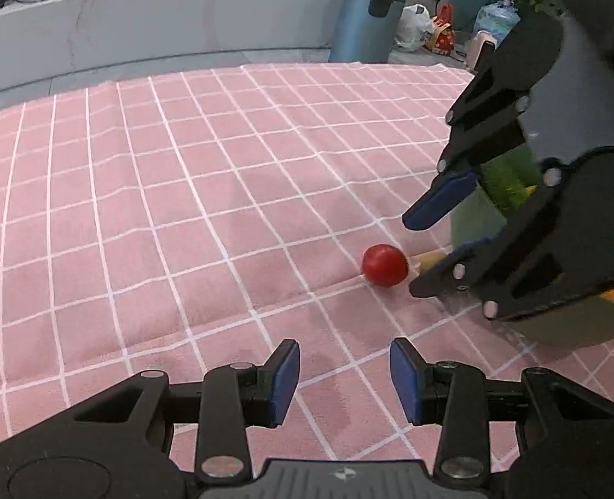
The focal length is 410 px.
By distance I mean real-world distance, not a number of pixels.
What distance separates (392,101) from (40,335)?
445 mm

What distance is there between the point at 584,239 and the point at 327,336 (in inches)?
5.99

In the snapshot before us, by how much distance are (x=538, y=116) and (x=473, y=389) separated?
11.3 centimetres

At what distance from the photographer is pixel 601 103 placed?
0.105 metres

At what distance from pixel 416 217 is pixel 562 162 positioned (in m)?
0.102

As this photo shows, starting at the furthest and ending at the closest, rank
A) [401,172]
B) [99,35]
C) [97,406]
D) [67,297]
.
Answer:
[99,35] → [401,172] → [67,297] → [97,406]

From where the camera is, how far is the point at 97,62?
1312 millimetres

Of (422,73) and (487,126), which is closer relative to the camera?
(487,126)

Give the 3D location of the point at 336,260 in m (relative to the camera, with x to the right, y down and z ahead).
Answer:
(0.020, 0.007, 0.273)

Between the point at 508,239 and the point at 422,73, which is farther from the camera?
the point at 422,73

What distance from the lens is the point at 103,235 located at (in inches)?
10.05

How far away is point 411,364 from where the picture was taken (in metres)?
0.117

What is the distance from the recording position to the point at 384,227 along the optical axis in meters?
0.302

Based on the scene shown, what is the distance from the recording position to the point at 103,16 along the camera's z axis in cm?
118.8

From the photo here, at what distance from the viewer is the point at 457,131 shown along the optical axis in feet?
0.649

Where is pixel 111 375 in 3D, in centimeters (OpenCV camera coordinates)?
(-10.4, 6.5, 19.0)

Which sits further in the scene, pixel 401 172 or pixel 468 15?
pixel 468 15

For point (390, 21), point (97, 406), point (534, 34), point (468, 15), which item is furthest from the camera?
point (468, 15)

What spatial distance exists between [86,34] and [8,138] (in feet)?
4.090

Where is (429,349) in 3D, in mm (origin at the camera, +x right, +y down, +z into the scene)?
(74, 61, 235)

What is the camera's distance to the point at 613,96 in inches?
3.93

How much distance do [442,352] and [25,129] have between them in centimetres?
42.1

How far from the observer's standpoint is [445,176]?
200mm
